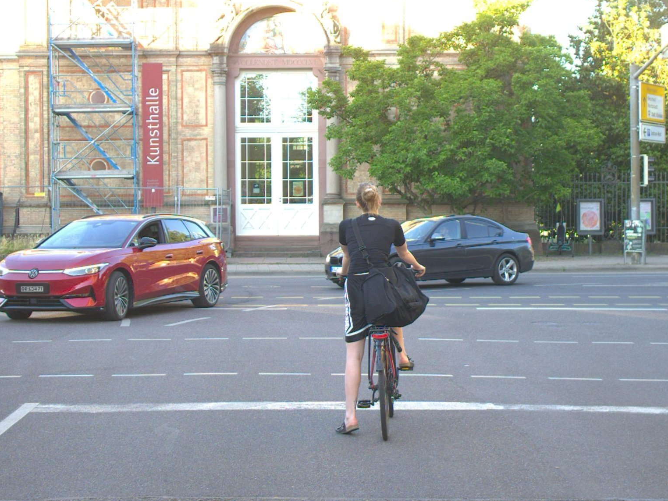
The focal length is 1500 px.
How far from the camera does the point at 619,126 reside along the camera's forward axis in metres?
50.5

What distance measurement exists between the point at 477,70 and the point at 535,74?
2866 millimetres

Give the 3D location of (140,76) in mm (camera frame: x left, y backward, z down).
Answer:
(6140, -47508, -5476)

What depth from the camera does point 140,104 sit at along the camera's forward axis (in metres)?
45.4

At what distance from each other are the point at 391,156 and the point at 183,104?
679 cm

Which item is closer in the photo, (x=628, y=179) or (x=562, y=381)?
(x=562, y=381)

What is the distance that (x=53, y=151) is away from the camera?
47478 mm

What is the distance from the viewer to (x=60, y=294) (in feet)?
70.9

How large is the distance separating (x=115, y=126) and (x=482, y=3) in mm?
12252

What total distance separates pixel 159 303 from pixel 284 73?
86.0ft

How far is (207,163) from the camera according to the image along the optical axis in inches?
1875

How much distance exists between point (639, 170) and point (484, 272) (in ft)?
71.8

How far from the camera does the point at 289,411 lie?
1182 centimetres

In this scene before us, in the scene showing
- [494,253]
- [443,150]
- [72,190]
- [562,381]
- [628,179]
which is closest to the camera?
[562,381]

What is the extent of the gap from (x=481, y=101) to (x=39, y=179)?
47.4ft

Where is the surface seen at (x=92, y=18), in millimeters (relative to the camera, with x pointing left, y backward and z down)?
(7650, -47490, -7307)

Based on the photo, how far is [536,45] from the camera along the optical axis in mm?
44659

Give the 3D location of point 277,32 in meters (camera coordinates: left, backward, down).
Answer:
(1.80, -47.62, -6.86)

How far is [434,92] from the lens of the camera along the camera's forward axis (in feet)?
143

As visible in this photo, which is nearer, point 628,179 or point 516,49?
point 516,49

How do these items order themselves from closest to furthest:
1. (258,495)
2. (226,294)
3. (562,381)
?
(258,495) < (562,381) < (226,294)

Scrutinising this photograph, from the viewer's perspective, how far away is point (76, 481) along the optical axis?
8.72m

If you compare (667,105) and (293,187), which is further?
(293,187)
